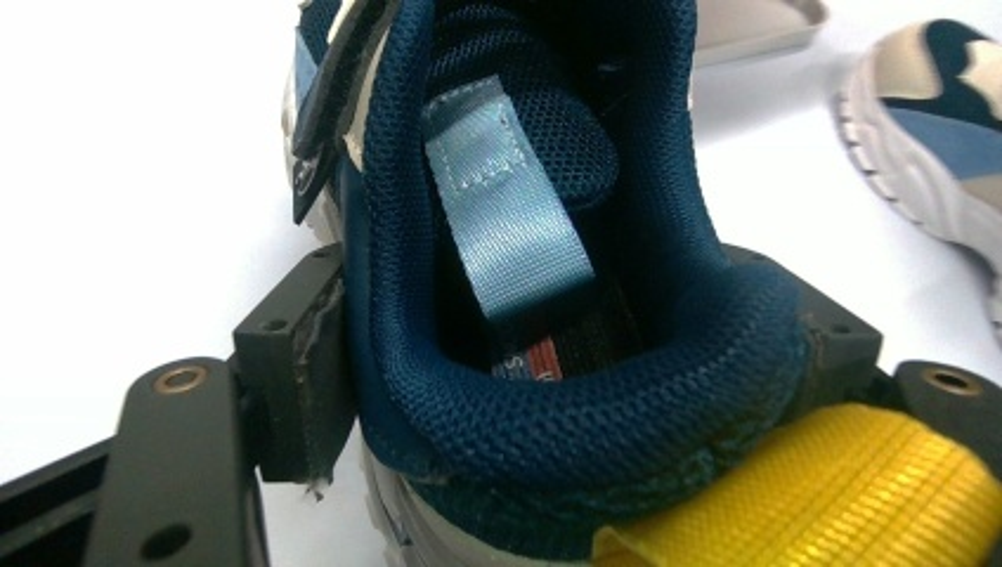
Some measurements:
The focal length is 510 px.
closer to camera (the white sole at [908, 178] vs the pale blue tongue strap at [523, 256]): the pale blue tongue strap
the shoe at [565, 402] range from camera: 6 centimeters
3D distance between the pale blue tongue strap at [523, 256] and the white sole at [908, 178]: 27 centimeters
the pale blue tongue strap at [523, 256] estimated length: 4 centimeters
